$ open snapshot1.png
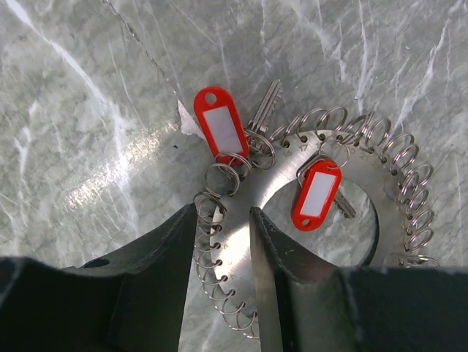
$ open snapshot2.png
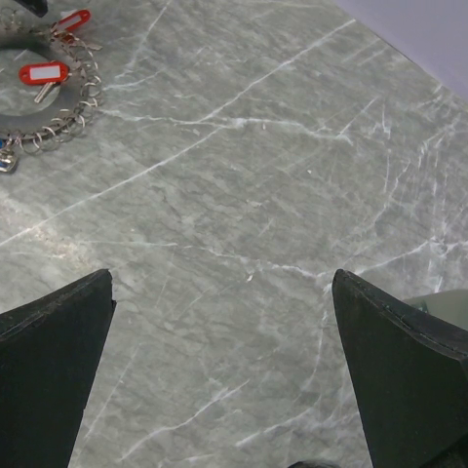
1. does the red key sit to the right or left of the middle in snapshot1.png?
right
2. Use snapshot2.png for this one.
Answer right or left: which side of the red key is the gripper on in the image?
right
